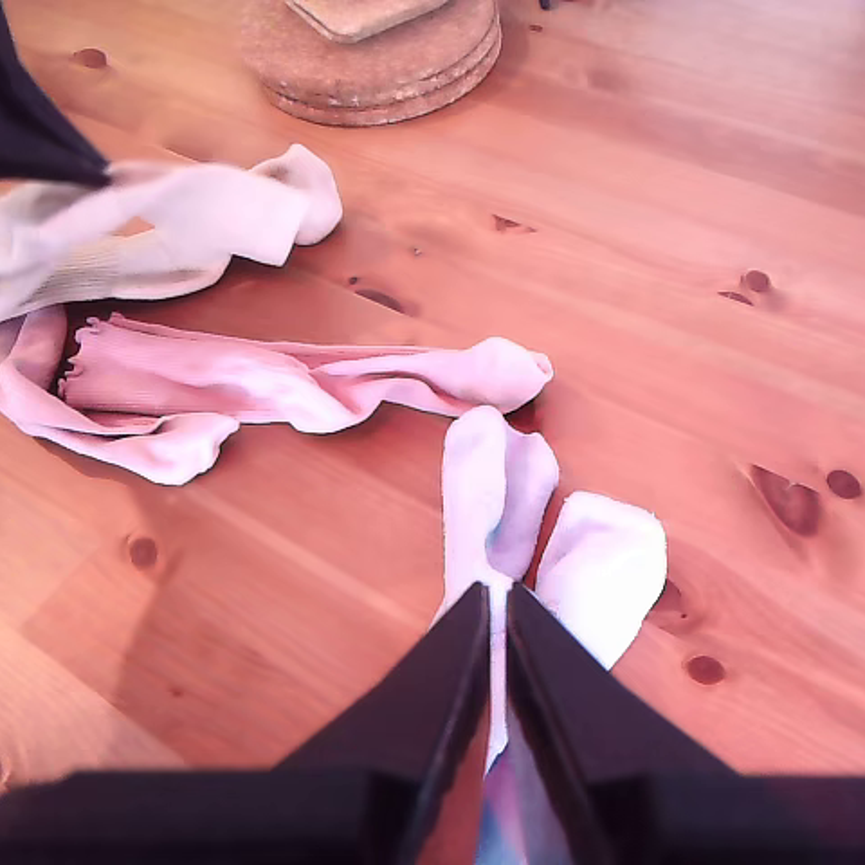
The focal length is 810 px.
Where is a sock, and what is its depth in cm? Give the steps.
Pixel: (29, 251)
Edge pixels: (116, 165), (139, 298)
Apparent size = sqrt((139 - 116)^2 + (298 - 165)^2) = 135 px
Physical size ≈ 6.8 cm
Depth = focal length * physical size / apparent size = 810 * 6.8 / 135 = 40.8 cm
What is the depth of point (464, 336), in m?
0.429
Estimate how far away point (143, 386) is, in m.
0.407
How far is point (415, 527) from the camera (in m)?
0.363
